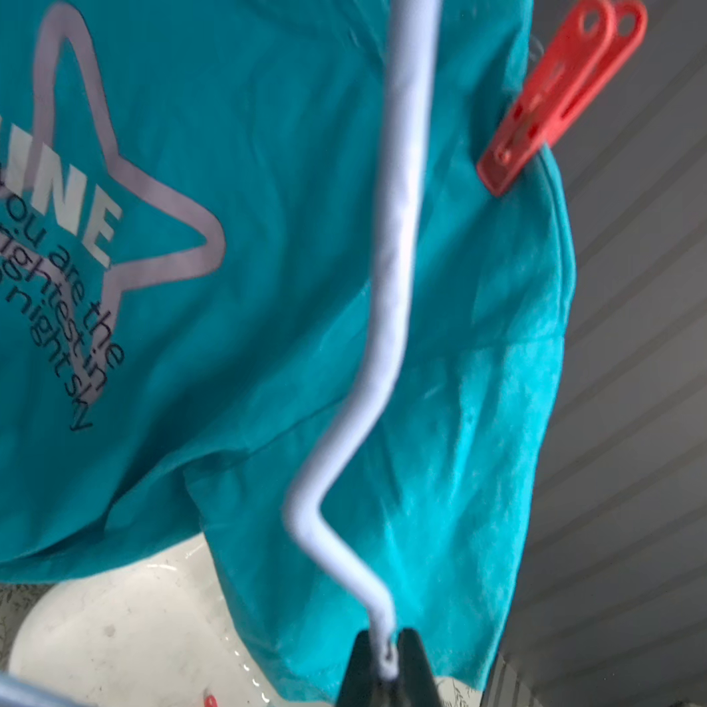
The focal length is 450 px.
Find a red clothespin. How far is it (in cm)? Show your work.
Position in the image: (590, 50)
Edge pixels: (532, 71), (582, 110)
Size in the image = sqrt((582 - 532)^2 + (110 - 71)^2) = 63 px
Real size: about 1.7 cm
Depth = focal length * real size / size in the image = 450 * 1.7 / 63 = 12.1 cm
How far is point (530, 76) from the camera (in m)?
0.128
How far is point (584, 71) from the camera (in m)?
0.118
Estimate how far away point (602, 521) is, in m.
0.537
